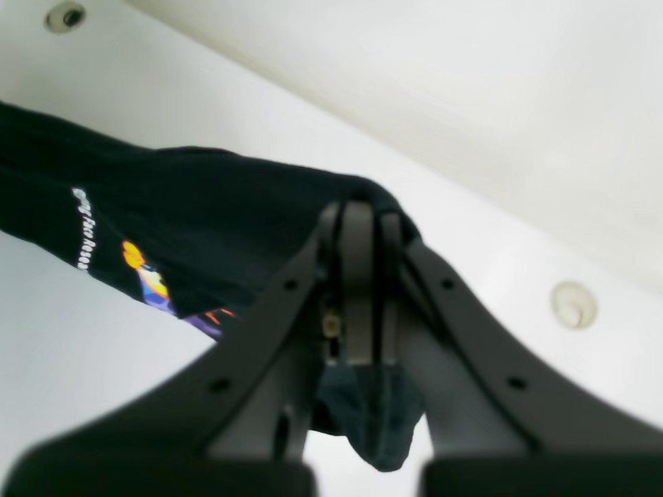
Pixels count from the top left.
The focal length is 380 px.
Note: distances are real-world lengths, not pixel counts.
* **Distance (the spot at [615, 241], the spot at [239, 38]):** 25.4 inches
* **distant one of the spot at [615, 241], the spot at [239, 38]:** the spot at [239, 38]
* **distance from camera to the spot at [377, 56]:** 19.8 inches
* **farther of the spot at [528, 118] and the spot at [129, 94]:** the spot at [129, 94]
